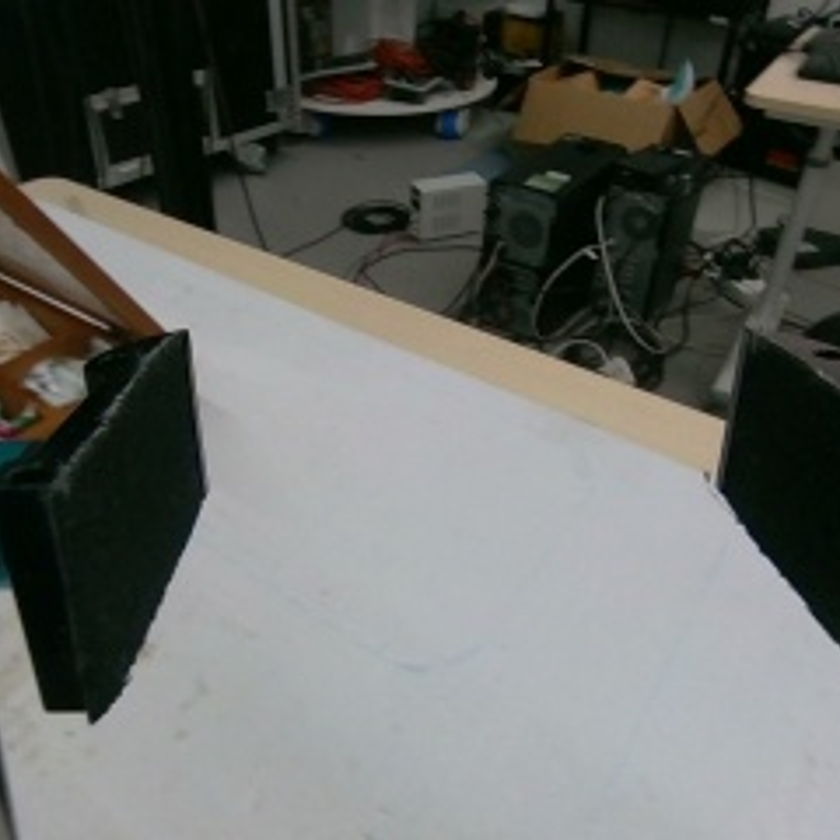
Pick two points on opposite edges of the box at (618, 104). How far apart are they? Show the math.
Actual size ≈ 68.5 cm
Opposite edges: (528, 98), (737, 112)
Apparent size = √((737 - 528)² + (112 - 98)²) = 209 px
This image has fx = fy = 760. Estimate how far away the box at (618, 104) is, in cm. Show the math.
Distance = focal length × actual size / apparent size = 760 × 68.5 / 209 = 249.1 cm
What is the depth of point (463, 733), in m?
0.305
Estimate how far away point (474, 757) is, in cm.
29.8
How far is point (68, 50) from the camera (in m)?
1.854
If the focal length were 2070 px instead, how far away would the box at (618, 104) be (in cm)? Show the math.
Distance = focal length × actual size / apparent size = 2070 × 68.5 / 209 = 678.4 cm
